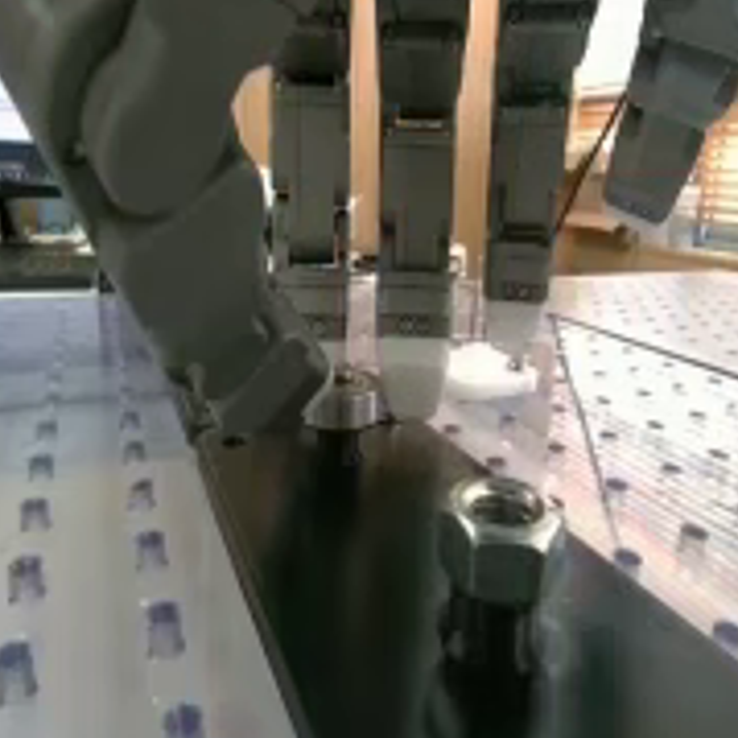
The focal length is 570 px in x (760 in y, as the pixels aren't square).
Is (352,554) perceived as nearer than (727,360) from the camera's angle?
Yes

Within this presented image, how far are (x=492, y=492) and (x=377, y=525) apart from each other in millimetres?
37

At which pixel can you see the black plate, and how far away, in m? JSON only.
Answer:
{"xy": [344, 608], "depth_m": 0.101}

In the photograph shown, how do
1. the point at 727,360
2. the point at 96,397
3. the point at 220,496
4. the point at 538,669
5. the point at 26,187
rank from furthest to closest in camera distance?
the point at 26,187
the point at 727,360
the point at 96,397
the point at 220,496
the point at 538,669

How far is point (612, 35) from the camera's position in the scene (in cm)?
308.0

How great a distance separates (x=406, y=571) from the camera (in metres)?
0.11

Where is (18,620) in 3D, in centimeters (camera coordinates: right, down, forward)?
(-6.6, 3.6, 10.8)

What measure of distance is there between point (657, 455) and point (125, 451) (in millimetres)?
167

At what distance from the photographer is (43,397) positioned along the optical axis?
8.22 inches

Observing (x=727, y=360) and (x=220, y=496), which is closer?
(x=220, y=496)

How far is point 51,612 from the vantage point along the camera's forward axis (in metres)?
0.11

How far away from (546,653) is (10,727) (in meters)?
0.08

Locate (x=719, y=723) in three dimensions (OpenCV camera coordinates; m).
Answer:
(0.051, 0.039, 0.080)

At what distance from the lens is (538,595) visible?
0.08 metres

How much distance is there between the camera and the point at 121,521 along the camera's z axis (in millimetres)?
138

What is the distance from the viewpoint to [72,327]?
0.975 ft

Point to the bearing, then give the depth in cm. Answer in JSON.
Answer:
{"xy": [348, 401], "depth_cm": 14.3}

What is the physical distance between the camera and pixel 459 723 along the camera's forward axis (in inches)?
3.16

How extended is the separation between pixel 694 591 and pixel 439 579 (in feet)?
0.19
